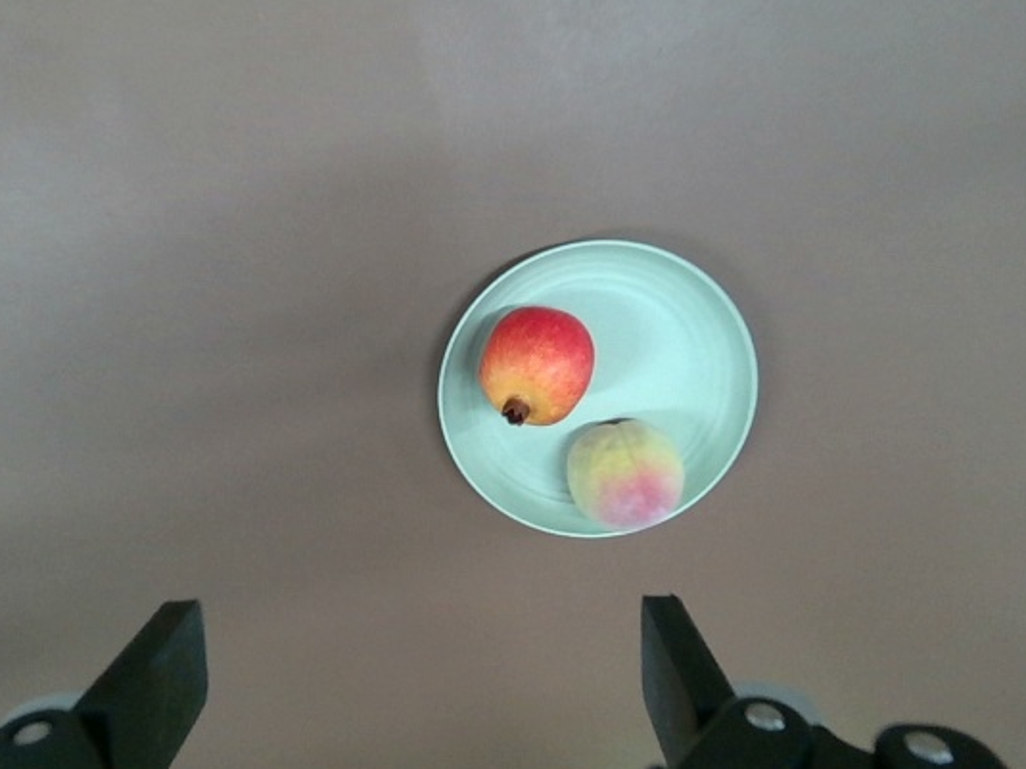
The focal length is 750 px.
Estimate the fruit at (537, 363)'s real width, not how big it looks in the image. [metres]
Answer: I'd estimate 0.07 metres.
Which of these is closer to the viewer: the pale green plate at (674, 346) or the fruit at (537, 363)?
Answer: Should be the fruit.
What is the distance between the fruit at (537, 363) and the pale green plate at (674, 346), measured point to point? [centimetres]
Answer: I'd say 13 centimetres.
